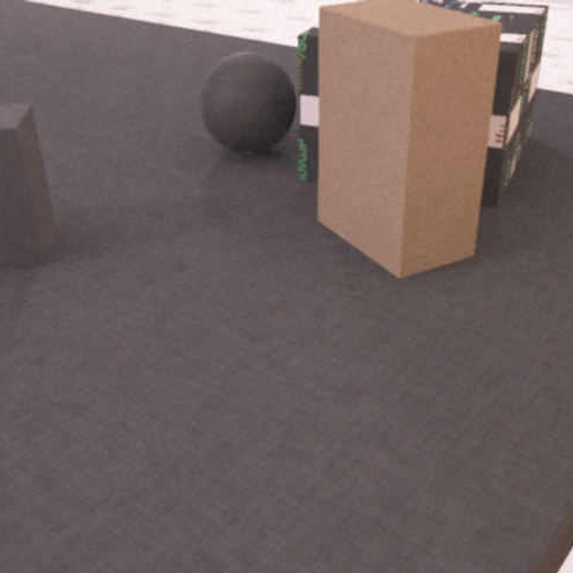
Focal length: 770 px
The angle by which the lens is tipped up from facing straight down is 60°.
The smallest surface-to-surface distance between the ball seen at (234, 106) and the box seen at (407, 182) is 0.092 m.
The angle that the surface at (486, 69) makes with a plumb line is 0°.
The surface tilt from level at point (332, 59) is 90°.
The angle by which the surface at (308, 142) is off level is 90°.
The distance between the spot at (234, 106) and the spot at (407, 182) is 0.180 m.
